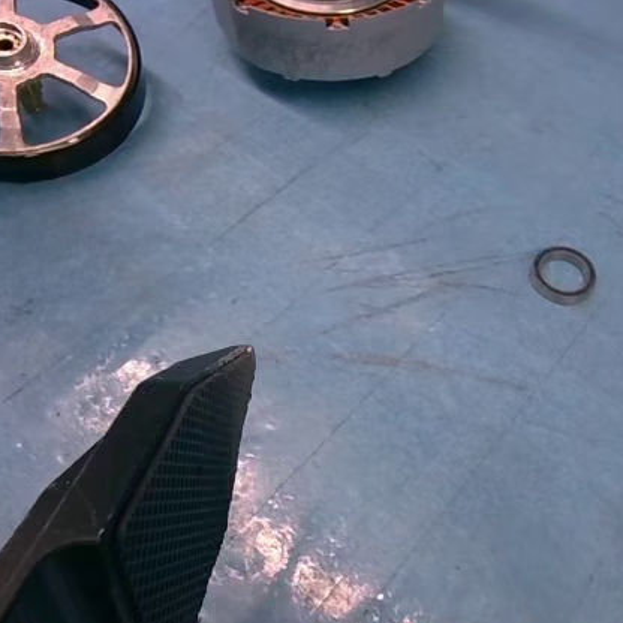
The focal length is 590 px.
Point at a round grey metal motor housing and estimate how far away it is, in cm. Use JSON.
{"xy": [316, 29], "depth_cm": 21.8}
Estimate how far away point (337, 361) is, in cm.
17.6
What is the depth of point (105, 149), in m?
0.21
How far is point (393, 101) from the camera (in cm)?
24.2
